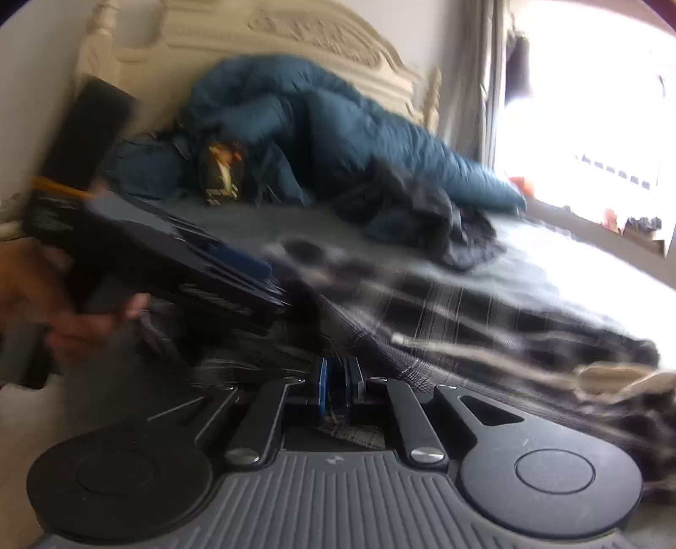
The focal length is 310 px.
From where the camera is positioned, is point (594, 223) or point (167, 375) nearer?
point (167, 375)

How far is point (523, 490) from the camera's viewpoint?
0.041 metres

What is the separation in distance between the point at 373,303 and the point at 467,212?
0.640m

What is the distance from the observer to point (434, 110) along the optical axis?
1644 millimetres

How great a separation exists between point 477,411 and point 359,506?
0.043 metres

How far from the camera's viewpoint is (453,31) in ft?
5.074

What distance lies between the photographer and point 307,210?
2.142 feet

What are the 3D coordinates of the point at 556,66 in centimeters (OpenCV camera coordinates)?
(174.0, -176.4, 153.1)

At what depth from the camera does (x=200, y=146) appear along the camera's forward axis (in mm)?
645

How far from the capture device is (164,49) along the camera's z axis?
672 mm

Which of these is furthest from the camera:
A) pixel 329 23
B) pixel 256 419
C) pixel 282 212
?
pixel 329 23

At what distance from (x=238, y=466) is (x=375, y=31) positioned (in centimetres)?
170.4

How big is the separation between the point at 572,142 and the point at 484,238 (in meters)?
2.178

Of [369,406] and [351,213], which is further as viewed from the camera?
[351,213]

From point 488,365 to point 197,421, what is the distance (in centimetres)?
18.4

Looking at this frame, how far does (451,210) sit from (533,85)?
88.09 inches

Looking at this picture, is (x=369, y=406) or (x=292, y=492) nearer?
(x=292, y=492)

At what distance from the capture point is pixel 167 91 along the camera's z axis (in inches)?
29.78

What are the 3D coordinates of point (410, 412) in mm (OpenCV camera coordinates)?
(19, 31, 75)

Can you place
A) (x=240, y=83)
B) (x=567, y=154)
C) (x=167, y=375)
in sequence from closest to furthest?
(x=167, y=375), (x=240, y=83), (x=567, y=154)

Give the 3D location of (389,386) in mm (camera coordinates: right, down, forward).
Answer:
(16, 29, 92)

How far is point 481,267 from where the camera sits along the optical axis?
485 millimetres

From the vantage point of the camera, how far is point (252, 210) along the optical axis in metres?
0.587
